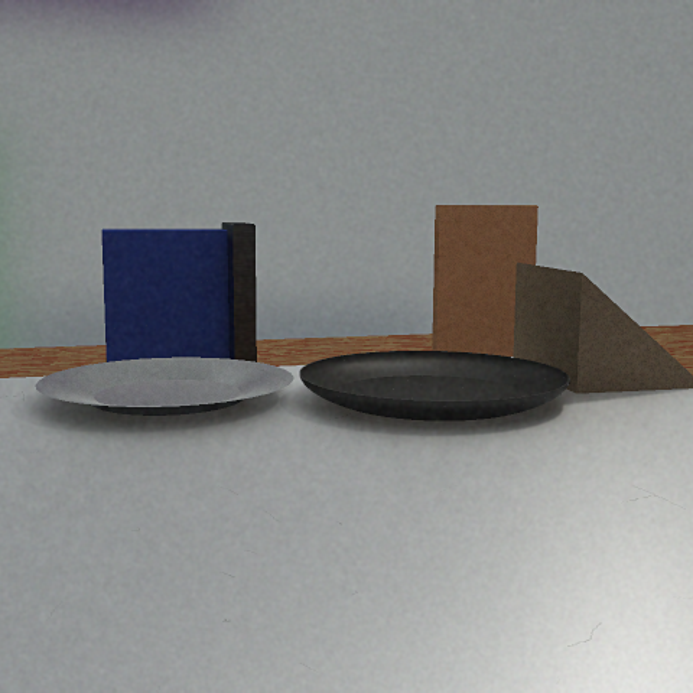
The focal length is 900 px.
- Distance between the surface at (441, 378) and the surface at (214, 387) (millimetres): 212 mm
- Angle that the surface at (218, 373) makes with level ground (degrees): 17°
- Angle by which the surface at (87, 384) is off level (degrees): 19°
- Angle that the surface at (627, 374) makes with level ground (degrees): 90°
